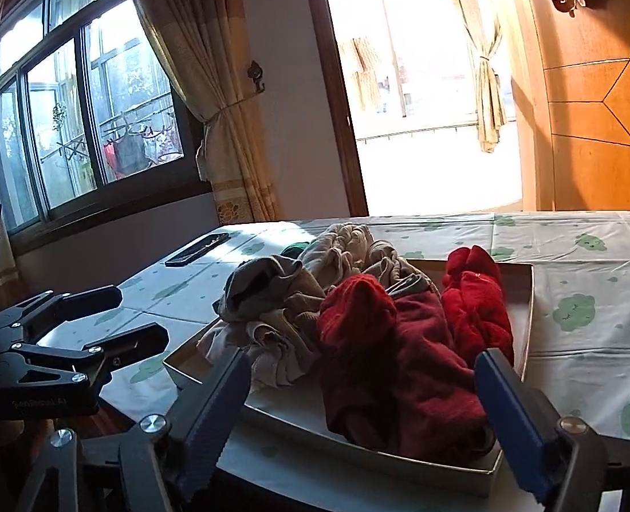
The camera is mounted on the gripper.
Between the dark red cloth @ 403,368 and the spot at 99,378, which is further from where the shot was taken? That would be the dark red cloth @ 403,368.
